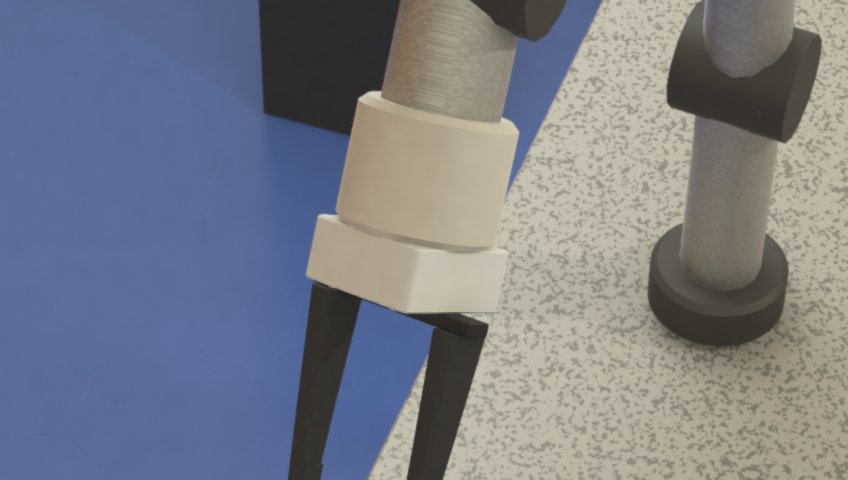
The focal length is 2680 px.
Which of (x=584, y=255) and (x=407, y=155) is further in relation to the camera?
(x=584, y=255)

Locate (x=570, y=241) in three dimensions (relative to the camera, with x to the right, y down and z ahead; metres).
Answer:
(0.094, 0.001, 1.723)

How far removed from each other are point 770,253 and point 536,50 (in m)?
1.41

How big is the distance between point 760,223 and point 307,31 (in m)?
1.31

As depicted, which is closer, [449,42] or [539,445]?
[449,42]

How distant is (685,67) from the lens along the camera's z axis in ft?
5.01

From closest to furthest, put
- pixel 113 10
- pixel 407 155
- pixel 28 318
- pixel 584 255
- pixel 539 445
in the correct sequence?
1. pixel 407 155
2. pixel 539 445
3. pixel 584 255
4. pixel 28 318
5. pixel 113 10

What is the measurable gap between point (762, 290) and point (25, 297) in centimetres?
129.6

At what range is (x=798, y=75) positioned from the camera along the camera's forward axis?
1517 millimetres

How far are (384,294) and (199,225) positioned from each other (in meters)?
1.81

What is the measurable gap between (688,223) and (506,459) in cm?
18.2

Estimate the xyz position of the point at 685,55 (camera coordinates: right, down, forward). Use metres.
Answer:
(0.149, -0.105, 1.528)

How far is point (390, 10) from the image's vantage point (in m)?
2.80

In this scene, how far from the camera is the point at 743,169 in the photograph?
1572 millimetres

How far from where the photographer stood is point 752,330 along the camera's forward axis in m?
1.65

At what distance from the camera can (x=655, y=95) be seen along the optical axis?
1.82 m

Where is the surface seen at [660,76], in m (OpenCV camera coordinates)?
(0.162, -0.112, 1.835)

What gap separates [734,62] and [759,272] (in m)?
0.19

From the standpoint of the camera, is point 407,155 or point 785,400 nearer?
point 407,155

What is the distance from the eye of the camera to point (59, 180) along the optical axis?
2905 millimetres

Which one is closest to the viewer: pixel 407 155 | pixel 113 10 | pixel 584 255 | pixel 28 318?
pixel 407 155

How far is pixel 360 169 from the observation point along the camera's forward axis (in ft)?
3.51

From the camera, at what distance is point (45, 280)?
280.0 cm
